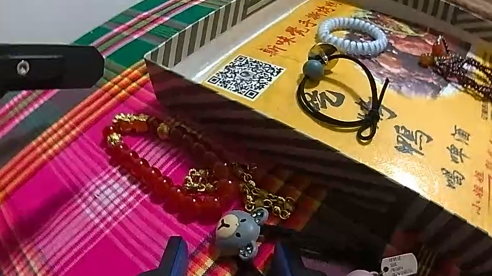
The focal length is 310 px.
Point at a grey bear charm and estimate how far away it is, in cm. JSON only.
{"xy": [234, 236], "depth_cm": 12.1}
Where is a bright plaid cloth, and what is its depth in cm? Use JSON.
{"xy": [22, 222], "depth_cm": 14.7}
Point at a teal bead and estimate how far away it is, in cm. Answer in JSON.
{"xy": [313, 68], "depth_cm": 17.9}
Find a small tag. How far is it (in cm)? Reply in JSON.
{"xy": [402, 266], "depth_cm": 10.9}
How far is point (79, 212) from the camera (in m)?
0.15
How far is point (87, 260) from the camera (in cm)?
13.1
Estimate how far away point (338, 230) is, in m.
0.13
